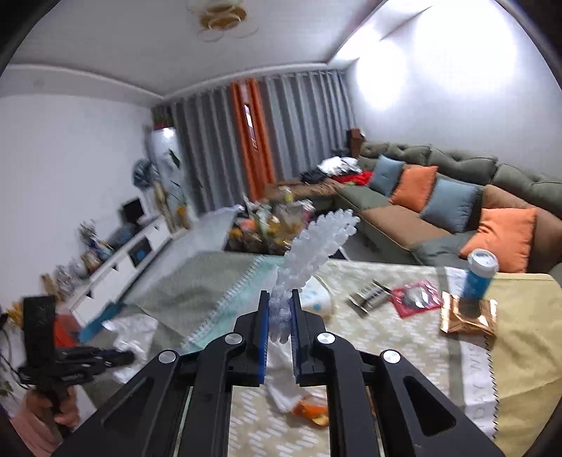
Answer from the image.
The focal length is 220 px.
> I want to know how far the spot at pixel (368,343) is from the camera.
roughly 23.6cm
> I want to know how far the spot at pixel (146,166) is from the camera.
roughly 257.8cm
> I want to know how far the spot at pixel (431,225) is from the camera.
roughly 112.6cm
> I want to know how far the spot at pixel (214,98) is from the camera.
roughly 291.5cm
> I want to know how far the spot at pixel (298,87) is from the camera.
roughly 286.4cm
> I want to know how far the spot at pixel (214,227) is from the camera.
roughly 298.4cm
